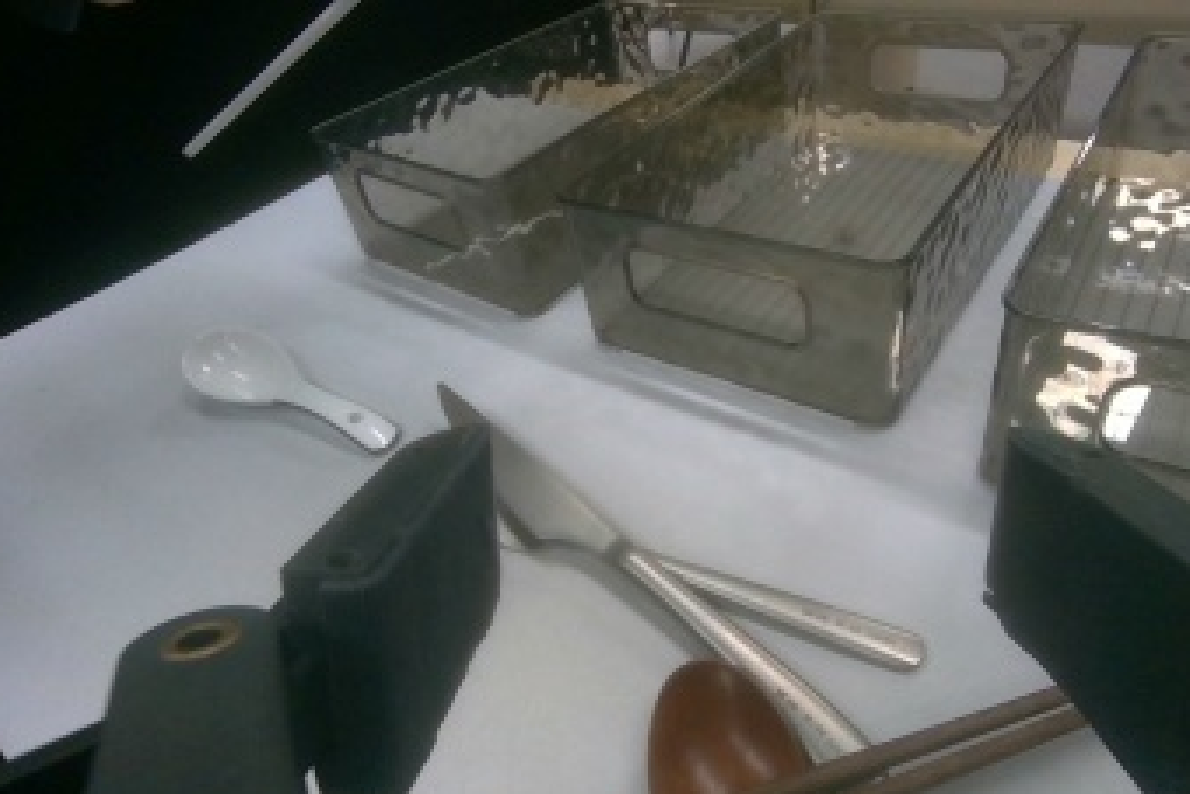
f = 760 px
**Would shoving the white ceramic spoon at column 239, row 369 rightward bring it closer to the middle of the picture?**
yes

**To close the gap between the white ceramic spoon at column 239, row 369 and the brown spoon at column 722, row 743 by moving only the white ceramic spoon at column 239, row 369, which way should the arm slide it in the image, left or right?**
right

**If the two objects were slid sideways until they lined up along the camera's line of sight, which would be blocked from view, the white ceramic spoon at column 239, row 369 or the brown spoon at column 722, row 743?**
the white ceramic spoon

